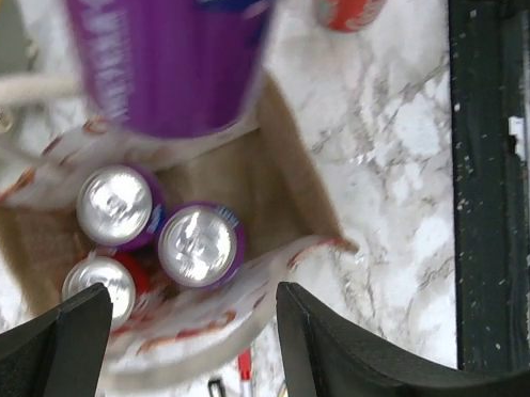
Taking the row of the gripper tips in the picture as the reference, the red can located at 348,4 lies above it.
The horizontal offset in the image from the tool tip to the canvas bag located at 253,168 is 1.9in to the right.
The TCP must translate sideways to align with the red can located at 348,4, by 4.7in to the right.
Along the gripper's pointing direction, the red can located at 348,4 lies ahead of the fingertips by 11.1in.
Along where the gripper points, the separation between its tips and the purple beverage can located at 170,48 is 0.8in.
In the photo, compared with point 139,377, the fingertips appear higher.
